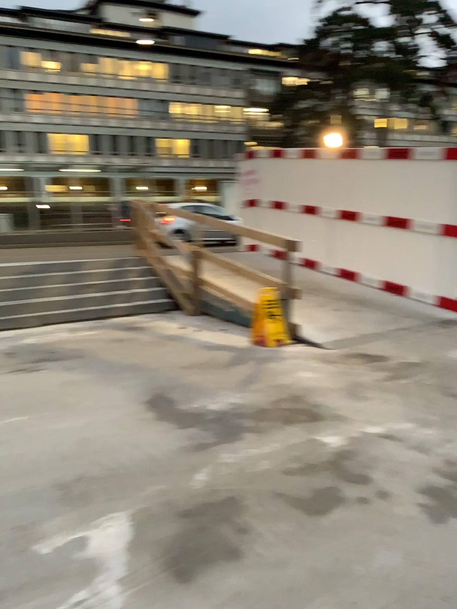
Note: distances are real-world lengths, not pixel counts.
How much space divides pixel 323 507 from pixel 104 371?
2622mm

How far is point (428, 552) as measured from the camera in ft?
7.09

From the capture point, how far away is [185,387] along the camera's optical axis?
413cm

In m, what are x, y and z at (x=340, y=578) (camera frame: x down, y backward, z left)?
(1.12, -2.01, -0.45)

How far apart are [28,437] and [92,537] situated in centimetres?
121

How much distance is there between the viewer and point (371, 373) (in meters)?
4.41

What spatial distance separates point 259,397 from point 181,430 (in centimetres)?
79

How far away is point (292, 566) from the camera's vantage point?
2084 mm

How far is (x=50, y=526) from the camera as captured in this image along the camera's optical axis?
2.39 meters

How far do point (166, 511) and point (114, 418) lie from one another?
1199 mm

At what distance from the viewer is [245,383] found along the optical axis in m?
4.22

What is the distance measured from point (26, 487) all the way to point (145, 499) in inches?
26.3

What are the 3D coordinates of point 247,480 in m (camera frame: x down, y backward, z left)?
(0.99, -2.74, -0.11)

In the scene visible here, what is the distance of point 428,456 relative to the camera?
2.99m

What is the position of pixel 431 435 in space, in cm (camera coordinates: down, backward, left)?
(89, -326, -131)

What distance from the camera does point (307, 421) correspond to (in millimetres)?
3467

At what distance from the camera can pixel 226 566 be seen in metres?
2.10
